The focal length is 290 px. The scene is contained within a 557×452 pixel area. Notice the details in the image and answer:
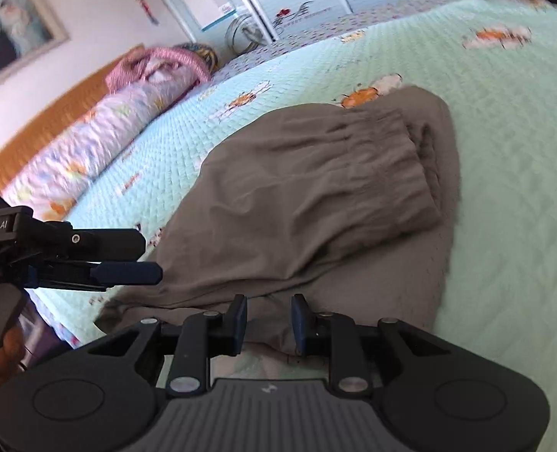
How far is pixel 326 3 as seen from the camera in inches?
70.71

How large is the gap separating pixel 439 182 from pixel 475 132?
86 millimetres

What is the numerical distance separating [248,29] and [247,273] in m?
2.705

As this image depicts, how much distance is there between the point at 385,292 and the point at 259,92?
0.595 meters

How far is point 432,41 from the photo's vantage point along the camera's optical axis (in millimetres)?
398

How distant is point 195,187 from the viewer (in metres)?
0.294

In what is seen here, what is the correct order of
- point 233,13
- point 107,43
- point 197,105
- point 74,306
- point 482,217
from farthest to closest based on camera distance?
1. point 233,13
2. point 107,43
3. point 197,105
4. point 74,306
5. point 482,217

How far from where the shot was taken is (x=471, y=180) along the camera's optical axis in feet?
0.542

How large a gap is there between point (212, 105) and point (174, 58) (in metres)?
0.886

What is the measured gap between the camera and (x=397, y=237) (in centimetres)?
15.7

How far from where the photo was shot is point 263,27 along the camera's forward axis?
83.07 inches

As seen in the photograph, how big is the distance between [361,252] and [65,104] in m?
1.852

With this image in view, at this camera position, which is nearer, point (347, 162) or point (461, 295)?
point (461, 295)

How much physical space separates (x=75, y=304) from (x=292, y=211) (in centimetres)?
35.2

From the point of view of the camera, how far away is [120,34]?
1.634m

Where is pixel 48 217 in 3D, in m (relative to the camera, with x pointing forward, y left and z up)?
(0.812, 0.852, 0.037)

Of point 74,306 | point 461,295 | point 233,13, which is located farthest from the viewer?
point 233,13

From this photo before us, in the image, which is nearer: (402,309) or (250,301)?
(402,309)

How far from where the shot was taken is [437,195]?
15.2cm

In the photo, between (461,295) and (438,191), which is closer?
(461,295)

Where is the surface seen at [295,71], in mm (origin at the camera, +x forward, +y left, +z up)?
(611, -42, 368)

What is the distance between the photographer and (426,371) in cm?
5.8

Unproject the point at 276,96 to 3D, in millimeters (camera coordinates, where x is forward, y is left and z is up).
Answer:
(527, 4, 258)
